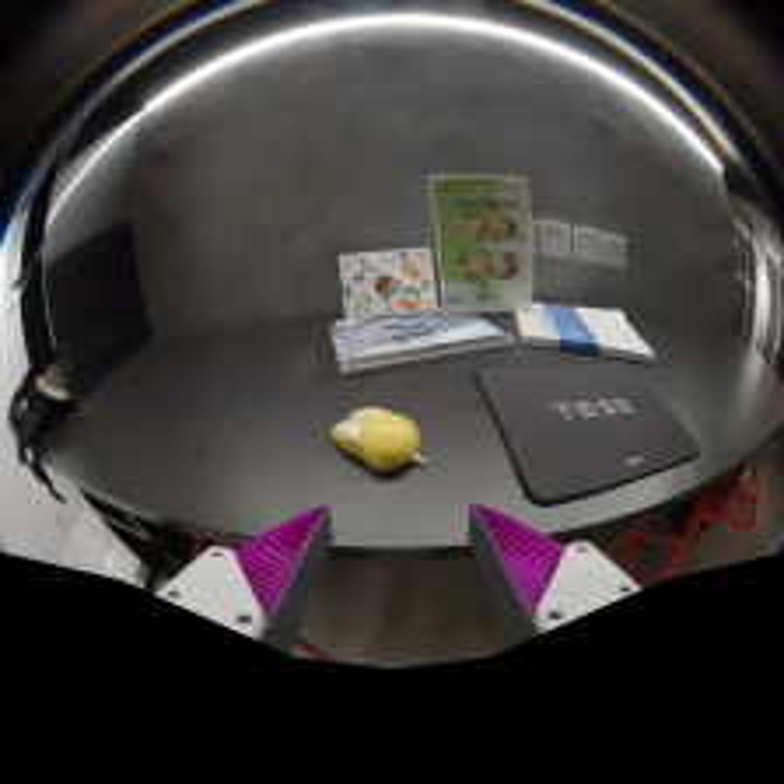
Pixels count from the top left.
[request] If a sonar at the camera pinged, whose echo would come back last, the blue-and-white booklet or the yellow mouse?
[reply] the blue-and-white booklet
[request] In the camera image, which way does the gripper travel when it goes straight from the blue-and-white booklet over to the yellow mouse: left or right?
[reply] left
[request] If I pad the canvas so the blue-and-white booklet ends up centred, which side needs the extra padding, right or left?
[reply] right
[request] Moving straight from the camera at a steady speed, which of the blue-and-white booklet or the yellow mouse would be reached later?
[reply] the blue-and-white booklet
